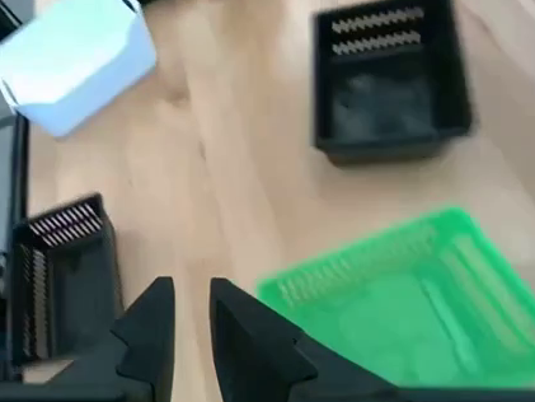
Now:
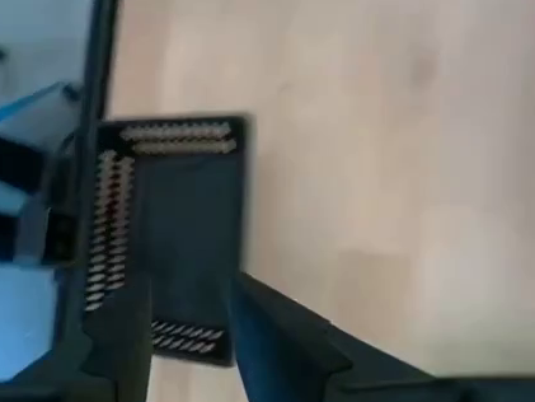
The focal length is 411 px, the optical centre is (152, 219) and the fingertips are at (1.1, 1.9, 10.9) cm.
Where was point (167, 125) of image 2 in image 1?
[58, 215]
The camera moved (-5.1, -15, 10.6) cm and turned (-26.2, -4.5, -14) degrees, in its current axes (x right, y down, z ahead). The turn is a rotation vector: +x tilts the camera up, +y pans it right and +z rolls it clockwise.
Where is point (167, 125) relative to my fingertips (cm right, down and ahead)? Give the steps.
In image 1: (58, 215)
Lens distortion: small
Without the rotation = (58, 215) rotated by (26.2, 4.5, 14) degrees = (111, -7)
Shift in y = -7 - 125 = -132 px
Pixels from centre = -7 - 219 = -226 px
Depth = (focal length × move down - pixels from centre × move ahead) / shift = (411 × (-15) - (-226) × 10.6) / (-132) = (-6165 - (-2395.6)) / (-132) = -3769.4 / (-132) = 28.6 cm
Right of the camera = (x - centre x) × depth / focal length = (167 - 152) × 28.6 / 411 = 1.0 cm
Down from the camera = (y - centre y) × depth / focal length = (125 - 219) × 28.6 / 411 = -6.5 cm
Offset = (right, down, depth) - fingertips = (1.0, -6.5, 28.6) - (1.1, 1.9, 10.9) = (-0.1, -8.4, 17.7) cm
Between the fingers? no
